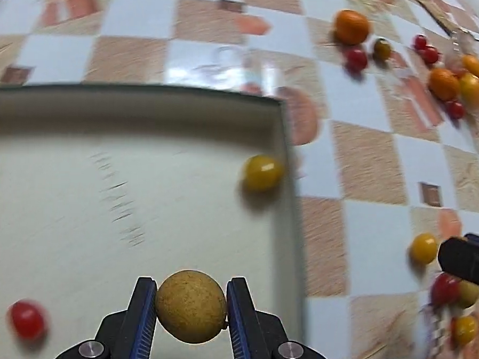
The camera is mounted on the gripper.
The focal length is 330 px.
1. Sweeping across the picture rightward, which of the tan round fruit near x=190, y=299 or the red tomato near x=27, y=316 gets touched last?
the tan round fruit
2. To touch the red tomato near x=27, y=316 and then the tan round fruit near x=190, y=299, should the gripper travel to the left or right?
right
